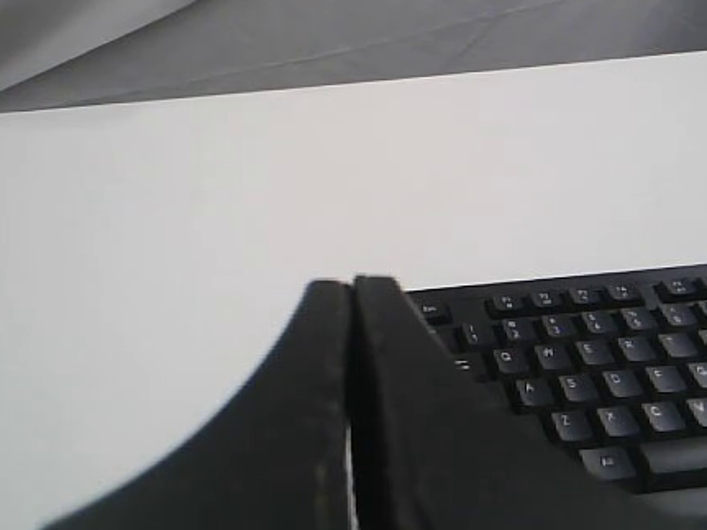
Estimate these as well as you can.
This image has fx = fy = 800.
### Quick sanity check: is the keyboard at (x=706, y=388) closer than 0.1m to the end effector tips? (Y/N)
N

